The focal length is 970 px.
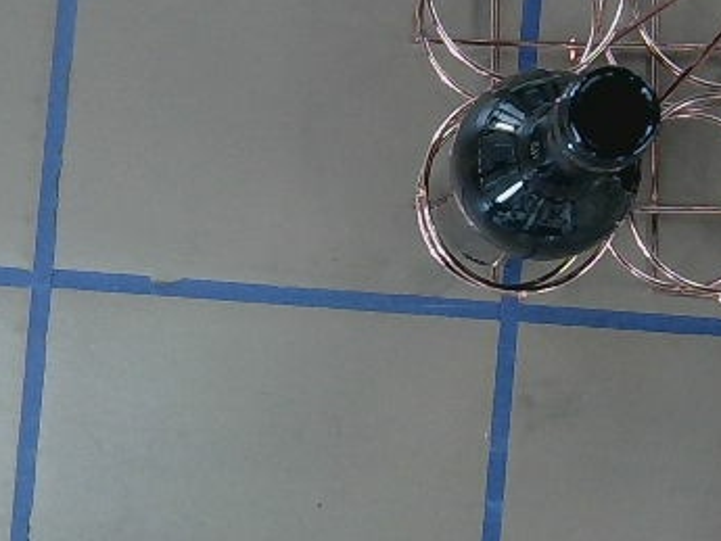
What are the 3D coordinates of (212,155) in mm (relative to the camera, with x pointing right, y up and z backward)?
(-77, 60, -518)

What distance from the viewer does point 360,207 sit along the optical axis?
0.515 meters

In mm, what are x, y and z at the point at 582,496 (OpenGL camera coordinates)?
(119, -122, -511)

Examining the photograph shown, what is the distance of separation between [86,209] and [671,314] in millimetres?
315

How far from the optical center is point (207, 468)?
51.7cm

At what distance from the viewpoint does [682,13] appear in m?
0.513

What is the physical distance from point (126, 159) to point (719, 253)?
0.320 meters

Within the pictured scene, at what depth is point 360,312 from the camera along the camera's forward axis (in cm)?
51.5

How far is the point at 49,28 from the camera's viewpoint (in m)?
0.521

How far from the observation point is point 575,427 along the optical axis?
51.1 cm

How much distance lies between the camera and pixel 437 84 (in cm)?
51.5

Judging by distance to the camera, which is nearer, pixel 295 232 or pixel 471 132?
pixel 471 132

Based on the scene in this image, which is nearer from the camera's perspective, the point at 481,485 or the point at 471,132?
the point at 471,132

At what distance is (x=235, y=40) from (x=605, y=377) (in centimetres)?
26.6

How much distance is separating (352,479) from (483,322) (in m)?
0.108

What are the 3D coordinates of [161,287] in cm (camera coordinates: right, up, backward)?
(-10.3, -0.9, -51.8)

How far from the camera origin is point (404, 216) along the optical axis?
1.689ft

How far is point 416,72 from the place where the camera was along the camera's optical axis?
1.691 feet

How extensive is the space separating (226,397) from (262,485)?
0.050m

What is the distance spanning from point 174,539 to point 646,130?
14.18 inches
